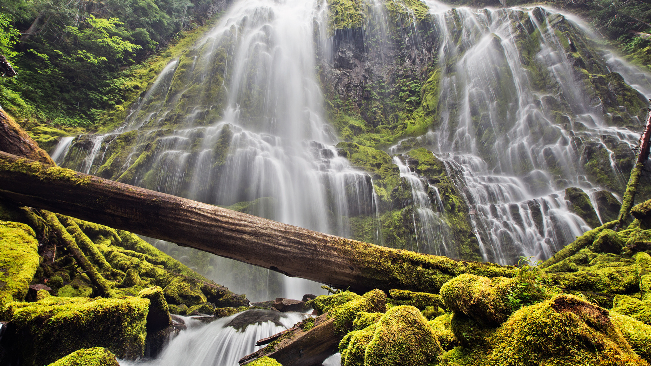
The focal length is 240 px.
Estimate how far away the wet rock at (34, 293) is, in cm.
314.1
